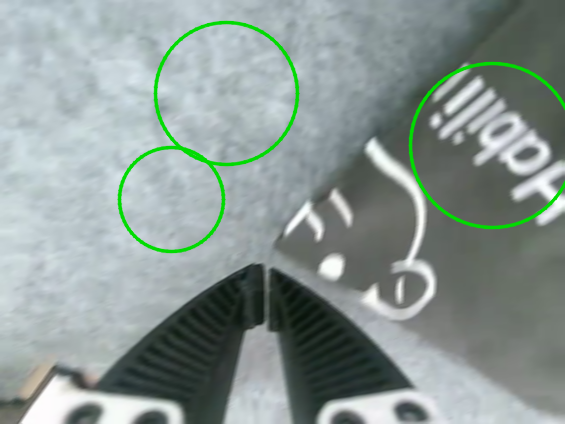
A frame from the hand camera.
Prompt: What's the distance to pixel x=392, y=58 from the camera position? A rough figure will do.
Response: Around 14 cm.

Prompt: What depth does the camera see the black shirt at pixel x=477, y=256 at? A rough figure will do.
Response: Around 17 cm.

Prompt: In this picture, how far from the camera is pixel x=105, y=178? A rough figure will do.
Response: Around 18 cm.

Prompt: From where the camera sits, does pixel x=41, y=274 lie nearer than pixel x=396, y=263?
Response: No.

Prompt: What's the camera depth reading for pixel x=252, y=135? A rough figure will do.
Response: Around 16 cm.

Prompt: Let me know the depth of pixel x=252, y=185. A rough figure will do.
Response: Around 17 cm.

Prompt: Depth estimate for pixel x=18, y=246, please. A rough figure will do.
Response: Around 20 cm.

